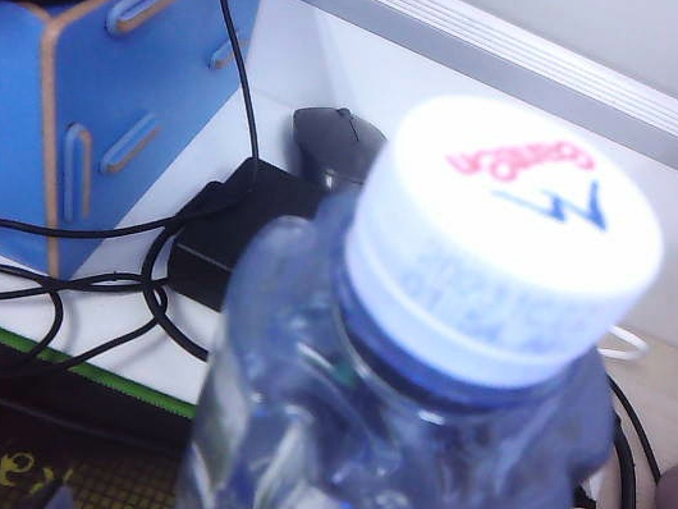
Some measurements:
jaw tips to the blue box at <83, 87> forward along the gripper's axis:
13.2 cm
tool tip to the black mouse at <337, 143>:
26.4 cm
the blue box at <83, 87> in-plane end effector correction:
left: 8.2 cm and up: 2.6 cm
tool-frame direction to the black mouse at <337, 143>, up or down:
down
